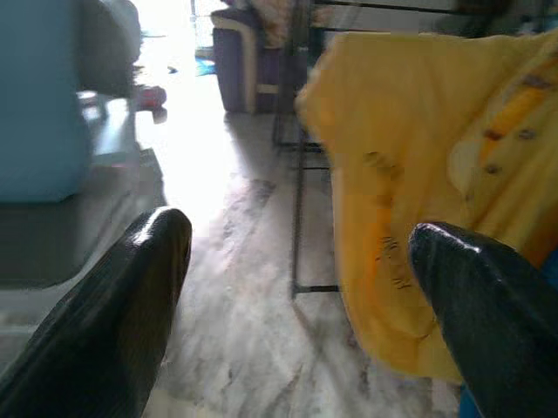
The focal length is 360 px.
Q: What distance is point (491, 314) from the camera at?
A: 2.6 in
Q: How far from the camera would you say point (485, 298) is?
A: 2.7 in
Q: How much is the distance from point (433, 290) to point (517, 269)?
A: 1.0 in
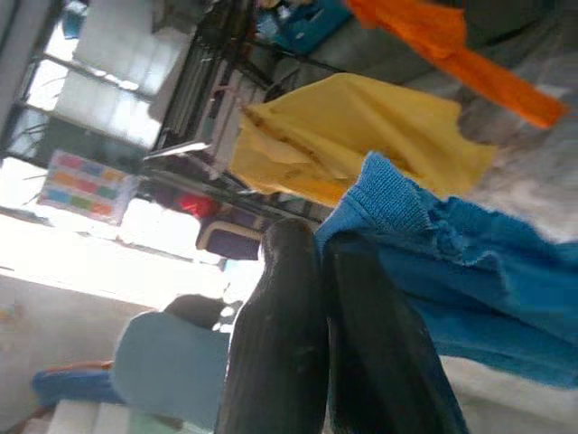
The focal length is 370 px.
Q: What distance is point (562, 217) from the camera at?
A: 33.3 in
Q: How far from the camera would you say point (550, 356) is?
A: 4.2 in
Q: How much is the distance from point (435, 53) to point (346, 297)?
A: 31.0 in
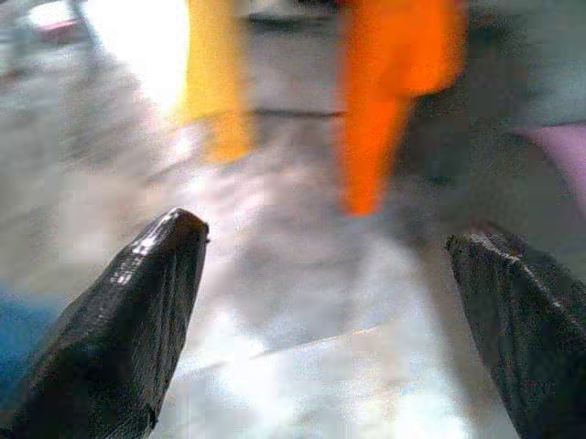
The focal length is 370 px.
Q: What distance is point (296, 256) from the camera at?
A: 36.0 in
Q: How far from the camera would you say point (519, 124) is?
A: 29.1 in
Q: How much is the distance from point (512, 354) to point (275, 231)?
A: 35.0 in
